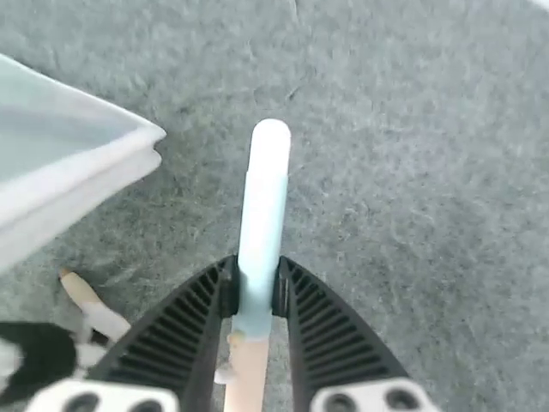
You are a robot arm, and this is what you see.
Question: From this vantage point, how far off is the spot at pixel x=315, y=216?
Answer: 28.8 cm

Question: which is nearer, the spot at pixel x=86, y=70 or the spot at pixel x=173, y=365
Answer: the spot at pixel x=173, y=365

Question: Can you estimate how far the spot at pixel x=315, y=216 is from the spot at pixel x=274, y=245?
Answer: 16.4 cm

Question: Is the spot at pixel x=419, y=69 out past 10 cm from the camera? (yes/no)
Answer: yes

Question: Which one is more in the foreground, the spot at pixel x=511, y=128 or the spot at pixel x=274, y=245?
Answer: the spot at pixel x=274, y=245

